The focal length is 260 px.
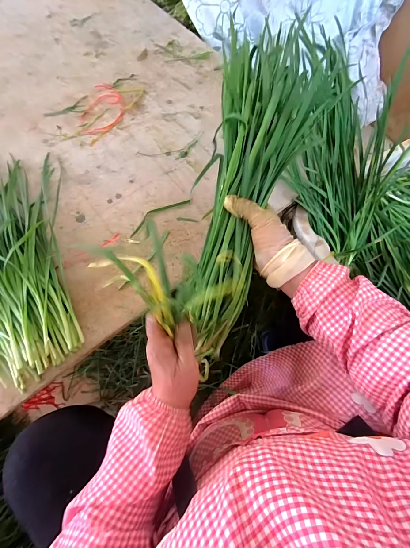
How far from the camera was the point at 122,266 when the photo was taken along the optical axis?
0.851 feet

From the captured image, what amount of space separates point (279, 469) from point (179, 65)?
778 mm

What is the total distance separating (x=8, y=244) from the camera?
0.439 m

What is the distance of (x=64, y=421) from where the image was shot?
38.5 centimetres

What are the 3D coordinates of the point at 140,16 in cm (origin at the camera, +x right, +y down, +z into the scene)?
(-17.1, -68.5, 70.0)

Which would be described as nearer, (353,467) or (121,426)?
(353,467)

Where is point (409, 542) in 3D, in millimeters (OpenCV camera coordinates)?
(126, 166, 163)

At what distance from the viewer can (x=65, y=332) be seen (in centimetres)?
40.0

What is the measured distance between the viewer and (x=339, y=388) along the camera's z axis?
12.97 inches

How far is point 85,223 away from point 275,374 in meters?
0.430

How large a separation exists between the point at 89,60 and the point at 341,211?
2.266 ft

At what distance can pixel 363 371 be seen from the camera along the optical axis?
0.282 metres

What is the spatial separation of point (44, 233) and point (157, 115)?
345 millimetres

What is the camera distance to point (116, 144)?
0.556 metres

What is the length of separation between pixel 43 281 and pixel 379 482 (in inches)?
18.23

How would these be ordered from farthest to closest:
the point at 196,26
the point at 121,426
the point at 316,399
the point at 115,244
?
the point at 196,26, the point at 115,244, the point at 316,399, the point at 121,426

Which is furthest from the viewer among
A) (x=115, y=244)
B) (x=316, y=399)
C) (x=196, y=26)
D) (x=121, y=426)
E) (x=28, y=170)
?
(x=196, y=26)

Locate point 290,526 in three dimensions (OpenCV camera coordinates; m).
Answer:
(0.052, 0.153, 0.160)

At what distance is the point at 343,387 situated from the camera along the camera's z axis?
0.327 m

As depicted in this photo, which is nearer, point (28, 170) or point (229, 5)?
point (28, 170)

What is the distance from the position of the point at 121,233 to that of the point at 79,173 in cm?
17.5

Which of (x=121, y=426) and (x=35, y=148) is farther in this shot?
(x=35, y=148)

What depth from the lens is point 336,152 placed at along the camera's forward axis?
0.466m
